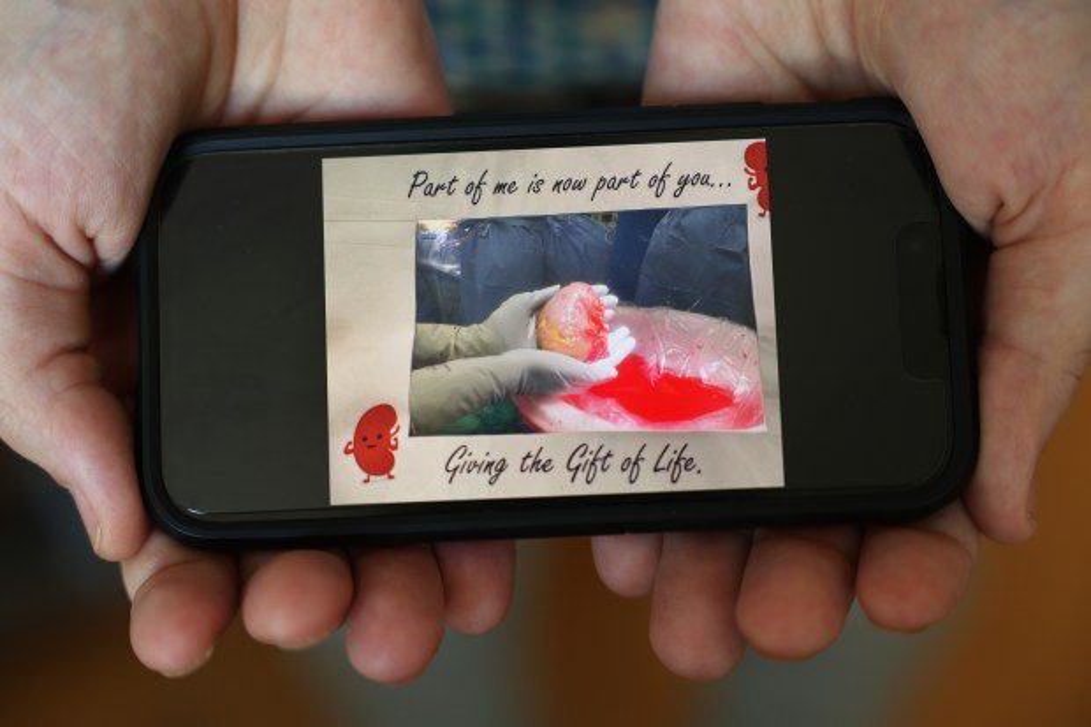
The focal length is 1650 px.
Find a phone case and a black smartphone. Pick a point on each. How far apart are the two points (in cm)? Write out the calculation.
Phone case: pixel (567, 227), depth ≈ 30.4 cm
Black smartphone: pixel (512, 256), depth ≈ 30.4 cm
Gap in the image plane ≈ 1.1 cm
Depth gap = 30.4 - 30.4 = 0.0 cm
Straight-line distance = √(gap in the image plane² + depth gap²) = √(1.1² + 0.0²) = 1.1 cm
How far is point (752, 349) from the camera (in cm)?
29.9
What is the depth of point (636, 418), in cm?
30.0
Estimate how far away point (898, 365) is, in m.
0.299
